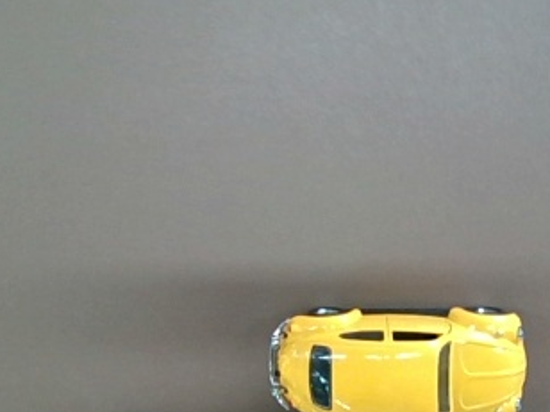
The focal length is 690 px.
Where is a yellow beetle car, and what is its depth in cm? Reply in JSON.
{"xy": [370, 366], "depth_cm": 28.0}
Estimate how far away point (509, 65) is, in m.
0.299
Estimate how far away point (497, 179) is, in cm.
30.3
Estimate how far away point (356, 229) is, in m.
0.308
